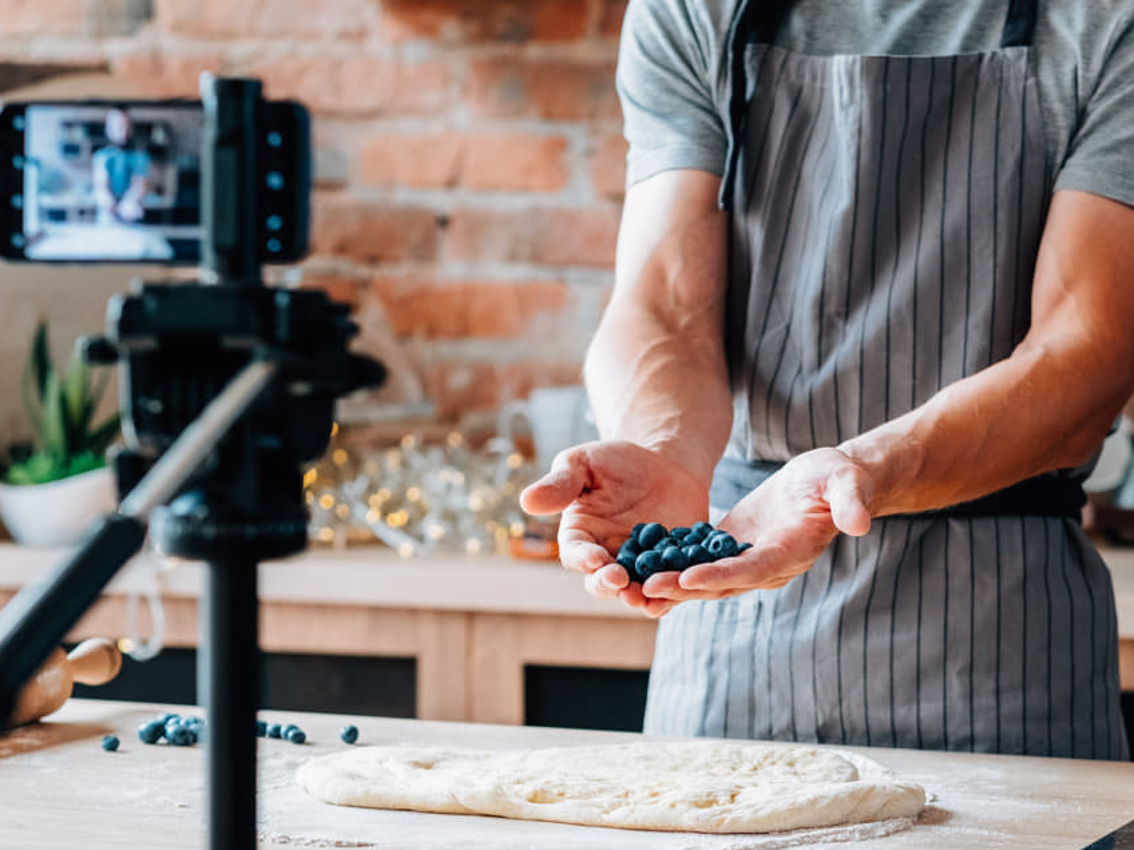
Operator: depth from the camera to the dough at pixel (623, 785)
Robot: It's roughly 163.3cm from the lens.
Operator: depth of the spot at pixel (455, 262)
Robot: It's roughly 290.1cm from the lens.
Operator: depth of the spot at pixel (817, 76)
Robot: It's roughly 199.6cm from the lens.
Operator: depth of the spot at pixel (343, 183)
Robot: It's roughly 292.1cm from the lens.
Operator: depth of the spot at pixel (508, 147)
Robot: It's roughly 288.1cm from the lens.
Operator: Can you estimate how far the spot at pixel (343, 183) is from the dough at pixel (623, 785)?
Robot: I'd say 145.8cm.
